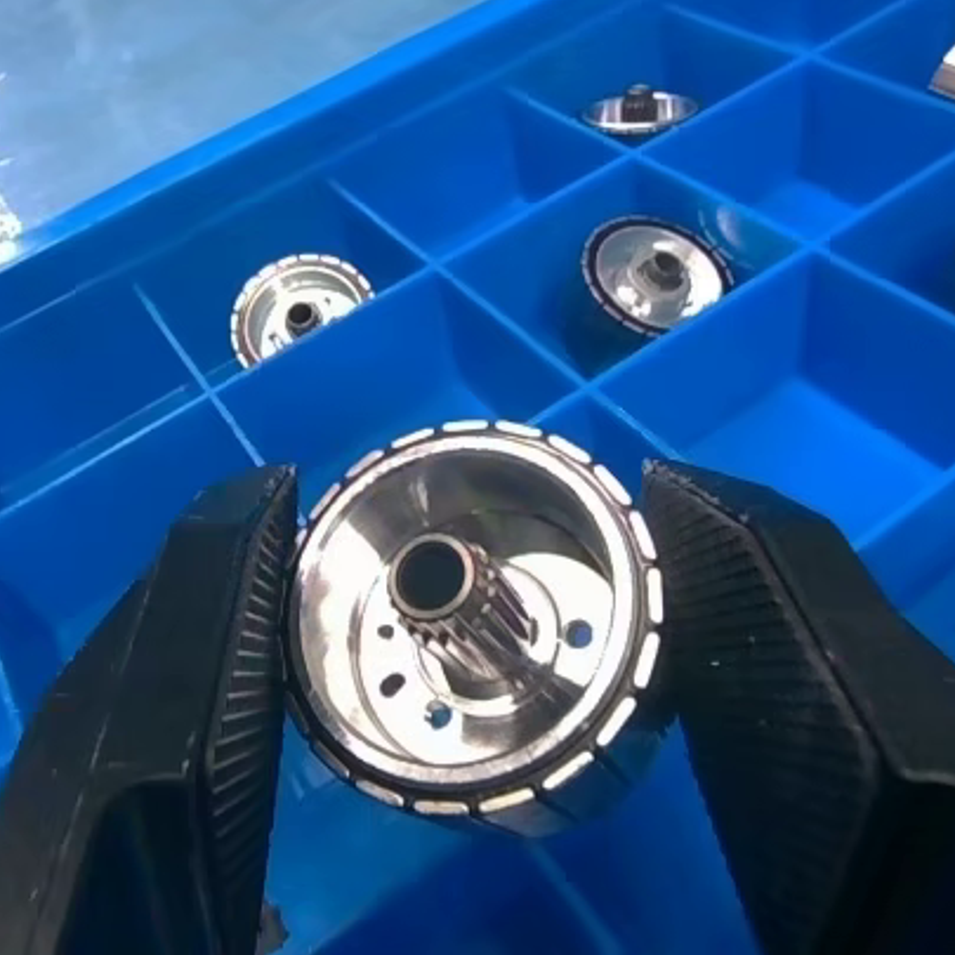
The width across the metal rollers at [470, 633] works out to 0.035 m.
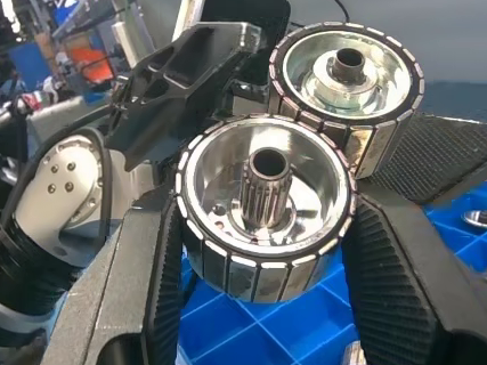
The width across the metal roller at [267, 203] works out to 0.032 m.
